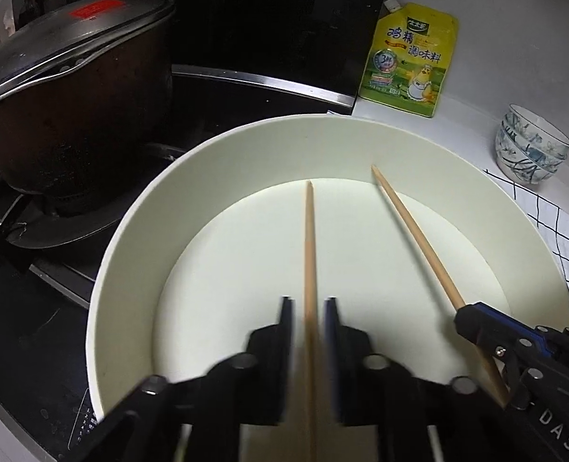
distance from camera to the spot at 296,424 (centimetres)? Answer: approx. 12.9 cm
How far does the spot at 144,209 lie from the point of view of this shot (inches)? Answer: approx. 5.4 in
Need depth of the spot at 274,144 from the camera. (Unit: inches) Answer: approx. 7.9 in
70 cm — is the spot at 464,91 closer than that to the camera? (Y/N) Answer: Y
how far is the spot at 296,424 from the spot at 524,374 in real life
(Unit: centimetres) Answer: approx. 11.3 cm
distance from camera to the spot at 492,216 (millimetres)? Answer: approx. 192 mm
